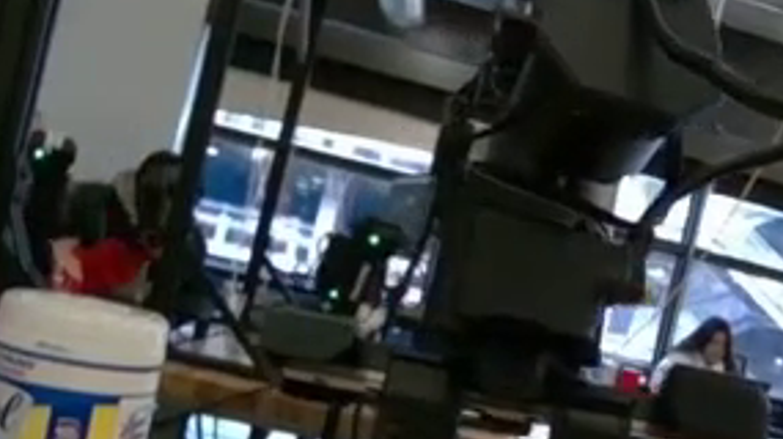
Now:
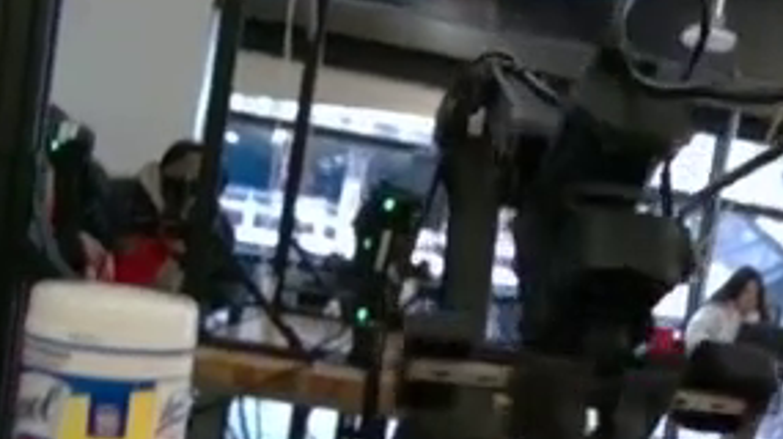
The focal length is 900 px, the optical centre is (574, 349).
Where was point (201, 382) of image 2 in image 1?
[163, 398]
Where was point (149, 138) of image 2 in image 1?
[129, 148]
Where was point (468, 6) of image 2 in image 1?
[458, 42]
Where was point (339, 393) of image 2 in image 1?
[300, 416]
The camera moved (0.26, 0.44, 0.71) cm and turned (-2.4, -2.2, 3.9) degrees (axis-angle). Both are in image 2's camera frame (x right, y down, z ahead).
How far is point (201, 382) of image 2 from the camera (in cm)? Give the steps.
In image 1: (163, 398)
Lens distortion: small
With the camera's turn undone = (163, 398) rotated by (2.4, 2.2, -3.9) degrees = (208, 386)
Shift in x = 208 - 201 = 7 px, too small to triangulate
Depth: about 164.6 cm
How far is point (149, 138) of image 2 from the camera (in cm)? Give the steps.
In image 1: (129, 148)
Lens distortion: small
With the camera's turn undone = (129, 148) rotated by (2.4, 2.2, -3.9) degrees = (154, 142)
Shift in x = 154 - 149 = 5 px, too small to triangulate
Depth: about 351.6 cm
